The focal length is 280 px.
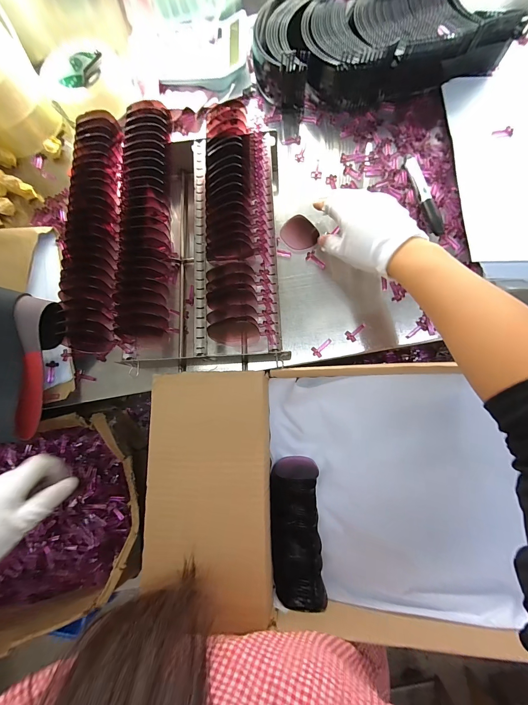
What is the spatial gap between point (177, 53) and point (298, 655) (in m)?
0.777

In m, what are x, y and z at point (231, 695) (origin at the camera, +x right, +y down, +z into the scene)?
(-0.020, 0.214, 0.177)

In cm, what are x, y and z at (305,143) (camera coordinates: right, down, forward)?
(6.5, -32.7, 44.3)

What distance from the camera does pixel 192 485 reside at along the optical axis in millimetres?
322

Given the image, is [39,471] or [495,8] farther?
[495,8]

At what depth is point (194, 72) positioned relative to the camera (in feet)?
1.520

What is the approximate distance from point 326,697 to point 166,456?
0.233 m

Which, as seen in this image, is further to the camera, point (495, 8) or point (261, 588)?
point (495, 8)

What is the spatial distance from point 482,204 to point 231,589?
1.859 feet

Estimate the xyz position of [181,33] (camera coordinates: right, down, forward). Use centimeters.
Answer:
(-13.8, -53.2, 47.3)

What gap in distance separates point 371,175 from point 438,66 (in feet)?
0.706

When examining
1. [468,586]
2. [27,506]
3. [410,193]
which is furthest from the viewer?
[410,193]

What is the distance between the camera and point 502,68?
0.446 metres

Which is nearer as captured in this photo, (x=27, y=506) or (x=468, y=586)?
(x=27, y=506)

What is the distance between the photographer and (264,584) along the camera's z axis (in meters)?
0.292

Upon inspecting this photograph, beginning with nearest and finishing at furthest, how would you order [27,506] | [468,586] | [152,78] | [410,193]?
1. [27,506]
2. [468,586]
3. [410,193]
4. [152,78]

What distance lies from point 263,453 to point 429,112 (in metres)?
0.565

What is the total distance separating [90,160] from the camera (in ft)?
1.133

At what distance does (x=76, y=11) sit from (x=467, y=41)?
0.653 metres

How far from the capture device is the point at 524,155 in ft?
1.315

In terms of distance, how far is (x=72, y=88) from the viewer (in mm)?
474

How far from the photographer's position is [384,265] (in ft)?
1.007

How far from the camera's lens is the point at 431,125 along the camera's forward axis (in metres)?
0.437
